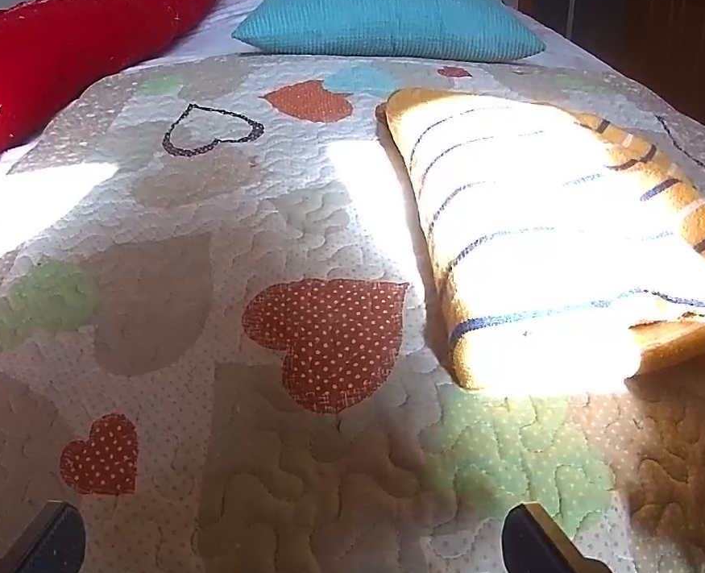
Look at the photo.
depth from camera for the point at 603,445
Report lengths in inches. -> Approximately 7.9in.
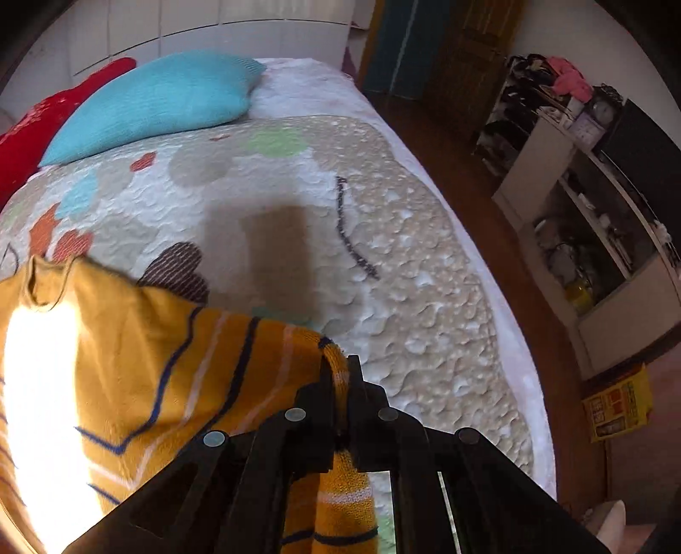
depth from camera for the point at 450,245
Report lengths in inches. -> Approximately 9.0in.
